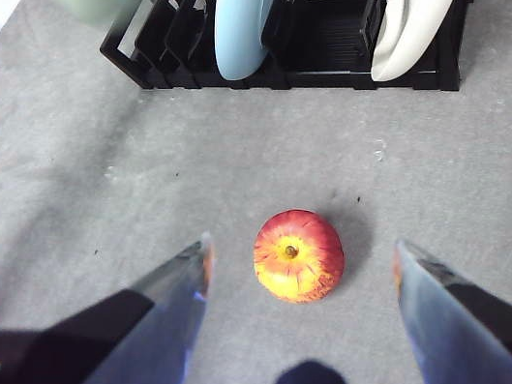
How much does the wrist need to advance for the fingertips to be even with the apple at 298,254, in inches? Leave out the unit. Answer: 6.5
